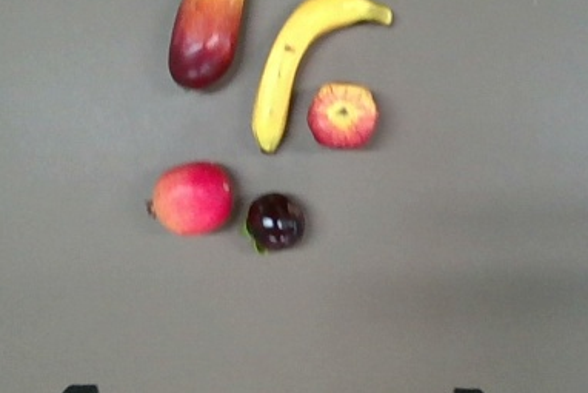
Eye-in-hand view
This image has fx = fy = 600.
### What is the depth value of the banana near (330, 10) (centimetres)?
about 59.4 centimetres

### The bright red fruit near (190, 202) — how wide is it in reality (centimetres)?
about 8.0 centimetres

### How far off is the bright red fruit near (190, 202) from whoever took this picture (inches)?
about 22.7 inches

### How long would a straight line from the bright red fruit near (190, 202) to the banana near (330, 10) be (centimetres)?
about 23.5 centimetres

